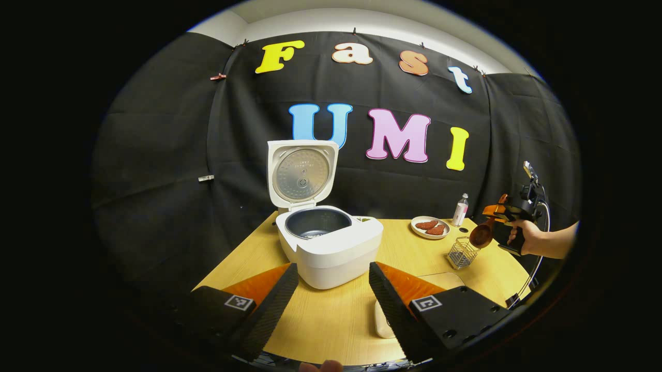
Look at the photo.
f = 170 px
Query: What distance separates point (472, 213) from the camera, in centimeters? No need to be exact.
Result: 88 cm
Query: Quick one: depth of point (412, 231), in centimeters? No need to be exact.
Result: 70 cm
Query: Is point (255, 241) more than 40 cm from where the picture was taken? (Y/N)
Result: Y
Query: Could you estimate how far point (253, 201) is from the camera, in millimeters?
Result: 892 mm
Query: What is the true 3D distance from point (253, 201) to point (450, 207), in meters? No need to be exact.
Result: 1.23 m
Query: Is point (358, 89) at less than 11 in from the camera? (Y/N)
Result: N
